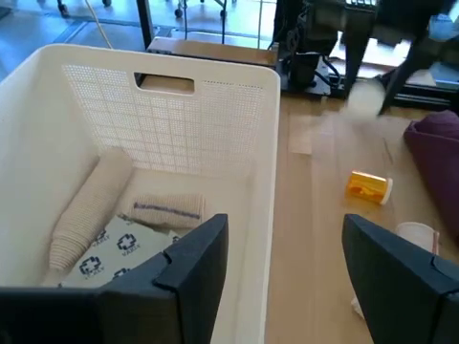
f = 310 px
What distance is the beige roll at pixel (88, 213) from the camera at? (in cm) 43.7cm
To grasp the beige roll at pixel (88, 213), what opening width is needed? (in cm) 6.2cm
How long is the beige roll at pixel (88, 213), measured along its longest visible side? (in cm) 20.1cm
